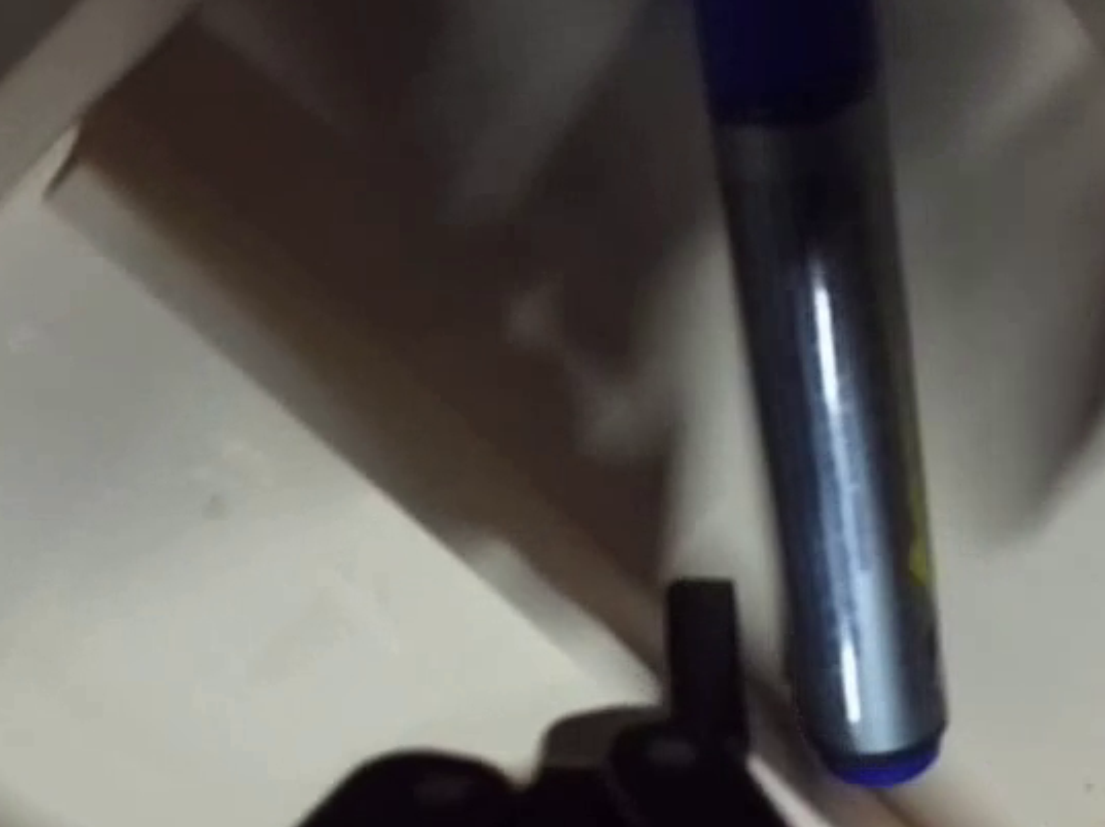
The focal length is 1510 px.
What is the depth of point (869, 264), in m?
0.159
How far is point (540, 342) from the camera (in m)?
0.172
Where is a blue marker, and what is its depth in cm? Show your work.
Position in the image: (840, 381)
Edges: (733, 279), (901, 262)
Span in pixels = sqrt((901 - 733)^2 + (279 - 262)^2) = 169 px
Real span: about 1.8 cm
Depth = focal length * real span / span in pixels = 1510 * 1.8 / 169 = 16.1 cm
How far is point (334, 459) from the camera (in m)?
0.173
